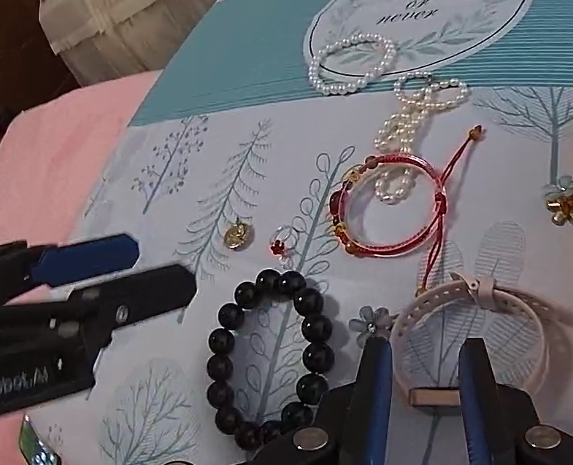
farther object (point column 317, row 71 | point column 444, row 345) ... point column 317, row 71
point column 547, row 363 depth (from camera) ... 6.1 inches
depth of point column 336, row 200 ... 9.8 inches
